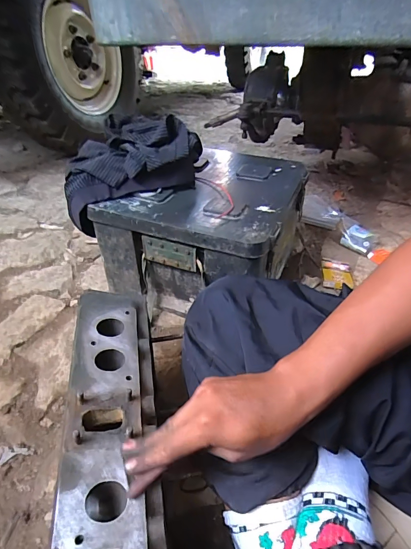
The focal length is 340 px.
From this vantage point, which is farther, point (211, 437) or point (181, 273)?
point (181, 273)

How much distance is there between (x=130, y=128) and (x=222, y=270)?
0.407 m

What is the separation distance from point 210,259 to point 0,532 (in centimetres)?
48.6

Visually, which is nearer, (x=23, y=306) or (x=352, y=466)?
(x=352, y=466)

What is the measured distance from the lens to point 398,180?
132.4 cm

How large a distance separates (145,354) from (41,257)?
647mm

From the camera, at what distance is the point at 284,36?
22.20 inches

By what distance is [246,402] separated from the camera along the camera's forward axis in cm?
30.2

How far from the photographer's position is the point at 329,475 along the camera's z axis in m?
0.372

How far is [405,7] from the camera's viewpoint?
497 millimetres

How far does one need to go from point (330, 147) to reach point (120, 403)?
968mm

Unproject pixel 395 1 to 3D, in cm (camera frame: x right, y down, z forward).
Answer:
(26.3, -37.3, 49.8)

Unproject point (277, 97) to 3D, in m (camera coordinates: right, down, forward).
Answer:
(0.220, -0.525, 1.074)

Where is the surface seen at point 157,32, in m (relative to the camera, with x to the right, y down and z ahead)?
(-0.079, -0.405, 0.621)

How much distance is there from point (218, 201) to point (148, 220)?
0.144 meters

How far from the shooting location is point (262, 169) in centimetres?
79.8

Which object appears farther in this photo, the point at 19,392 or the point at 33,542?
the point at 19,392

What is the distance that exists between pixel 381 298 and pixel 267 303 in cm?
13.3

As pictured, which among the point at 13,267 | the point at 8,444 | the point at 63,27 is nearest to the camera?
the point at 8,444

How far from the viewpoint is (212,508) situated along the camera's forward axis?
429 mm

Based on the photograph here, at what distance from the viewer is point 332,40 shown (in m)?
0.556

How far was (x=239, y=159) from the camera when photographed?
2.780ft

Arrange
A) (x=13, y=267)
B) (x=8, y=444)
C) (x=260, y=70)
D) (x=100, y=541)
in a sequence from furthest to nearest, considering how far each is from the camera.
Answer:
1. (x=260, y=70)
2. (x=13, y=267)
3. (x=8, y=444)
4. (x=100, y=541)
